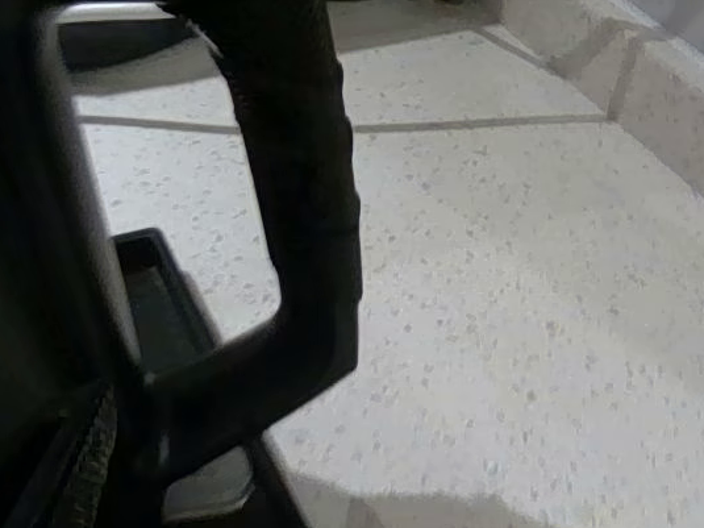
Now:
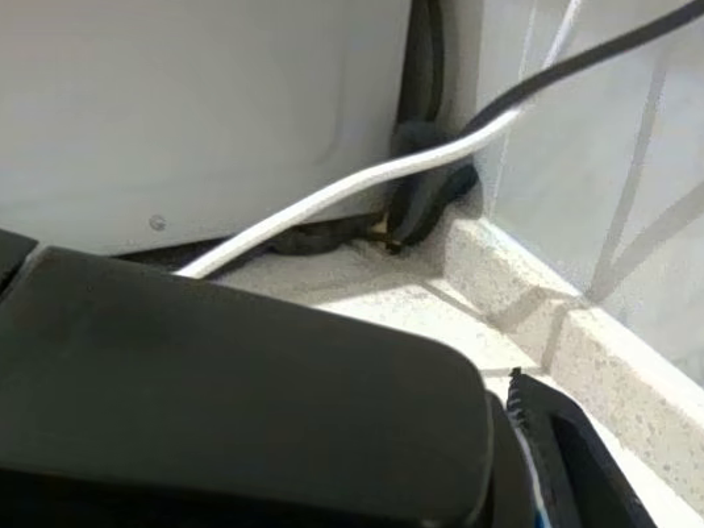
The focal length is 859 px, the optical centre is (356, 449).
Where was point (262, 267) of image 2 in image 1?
hidden
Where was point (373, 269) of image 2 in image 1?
[422, 15]
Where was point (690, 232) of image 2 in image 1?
out of view
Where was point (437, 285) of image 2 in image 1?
[494, 31]
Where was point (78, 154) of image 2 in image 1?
out of view
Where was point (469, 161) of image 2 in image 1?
out of view
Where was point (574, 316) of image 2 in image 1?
[650, 49]
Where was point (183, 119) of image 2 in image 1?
out of view
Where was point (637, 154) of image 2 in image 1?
out of view
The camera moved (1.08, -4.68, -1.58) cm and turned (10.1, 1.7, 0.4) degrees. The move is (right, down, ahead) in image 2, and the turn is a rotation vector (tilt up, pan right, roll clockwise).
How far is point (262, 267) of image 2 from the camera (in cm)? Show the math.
Match in image 1: hidden, so can't triangulate
Depth ~ 53.4 cm
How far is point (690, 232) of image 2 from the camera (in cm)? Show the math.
Match in image 1: out of view, so can't triangulate
Depth ~ 38.9 cm
